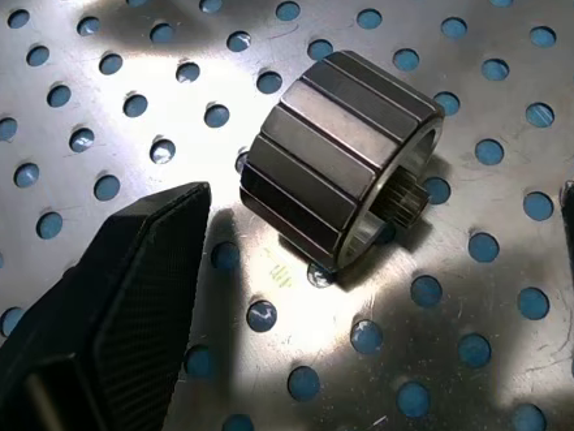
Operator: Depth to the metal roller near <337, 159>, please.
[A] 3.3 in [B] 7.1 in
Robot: [A] 3.3 in
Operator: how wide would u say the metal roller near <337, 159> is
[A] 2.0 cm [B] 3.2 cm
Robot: [B] 3.2 cm
